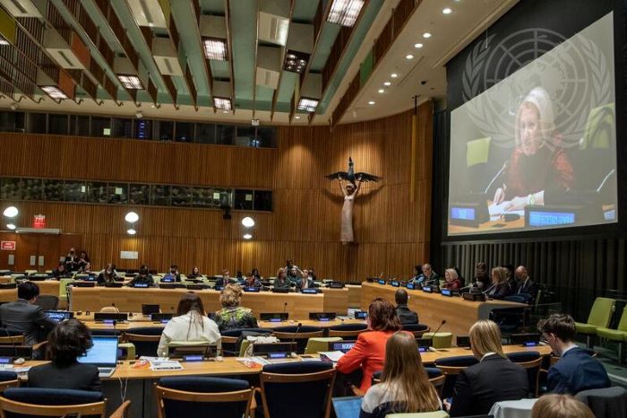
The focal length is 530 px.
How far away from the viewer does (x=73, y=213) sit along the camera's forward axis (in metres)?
19.6

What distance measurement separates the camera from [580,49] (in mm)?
8430

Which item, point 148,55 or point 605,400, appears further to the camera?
point 148,55

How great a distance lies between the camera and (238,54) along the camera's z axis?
48.4 ft

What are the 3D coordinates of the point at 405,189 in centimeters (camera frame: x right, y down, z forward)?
(306, -64, 1772)

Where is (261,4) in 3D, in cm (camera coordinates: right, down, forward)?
(-96, -372, 972)

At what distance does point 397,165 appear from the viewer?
1825 centimetres

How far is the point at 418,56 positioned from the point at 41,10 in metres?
8.18

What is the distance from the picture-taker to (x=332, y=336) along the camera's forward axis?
640cm

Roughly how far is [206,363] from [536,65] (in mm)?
8108

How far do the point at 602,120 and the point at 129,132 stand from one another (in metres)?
17.1

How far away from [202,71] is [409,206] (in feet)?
25.7

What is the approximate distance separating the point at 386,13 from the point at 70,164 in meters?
13.7

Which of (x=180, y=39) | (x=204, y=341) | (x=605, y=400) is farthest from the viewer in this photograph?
(x=180, y=39)

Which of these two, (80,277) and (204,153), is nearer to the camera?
(80,277)

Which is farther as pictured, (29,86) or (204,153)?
(204,153)

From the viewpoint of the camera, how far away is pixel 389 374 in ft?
9.57

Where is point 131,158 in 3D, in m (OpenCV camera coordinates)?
(-6.89, -1.91, 20.12)

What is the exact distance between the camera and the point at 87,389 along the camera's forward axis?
3.28 m

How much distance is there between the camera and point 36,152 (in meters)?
19.7

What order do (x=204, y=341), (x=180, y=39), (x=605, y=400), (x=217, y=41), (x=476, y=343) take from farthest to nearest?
(x=180, y=39)
(x=217, y=41)
(x=204, y=341)
(x=476, y=343)
(x=605, y=400)

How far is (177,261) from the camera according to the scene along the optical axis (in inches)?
782

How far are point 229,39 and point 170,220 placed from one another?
10258 millimetres
